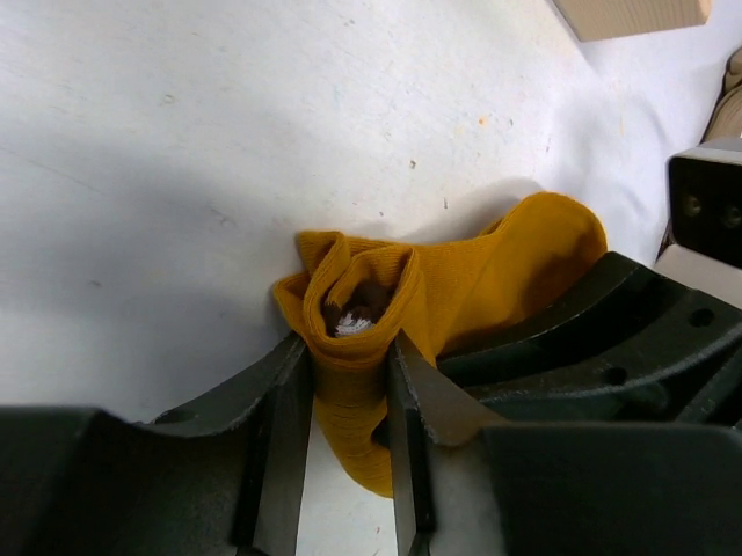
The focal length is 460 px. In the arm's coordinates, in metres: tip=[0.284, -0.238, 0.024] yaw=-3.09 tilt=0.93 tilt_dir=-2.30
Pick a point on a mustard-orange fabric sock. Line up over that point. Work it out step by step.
Mustard-orange fabric sock: at (462, 290)
Spot straight below the gripper: (351, 334)
Offset right in the picture ~ 0.053 m
Offset up in the picture ~ 0.005 m
Picture right, in the arm's axes = (cos(yaw), sin(yaw)) = (cos(-3.09), sin(-3.09)) = (-0.999, -0.052)
Picture up, in the arm's axes = (-sin(yaw), cos(yaw)) = (0.052, -0.999)
Move = offset right * picture right + offset up * picture up = 0.053 * (-0.999, -0.052) + 0.005 * (0.052, -0.999) = (-0.053, -0.008) m
New position = tip + move = (0.284, -0.238) + (-0.053, -0.008) = (0.231, -0.246) m
Length of the move = sqrt((-0.053)**2 + (-0.008)**2) = 0.054 m
Lined up already (within 0.02 m)? 0.054 >= 0.02, so no
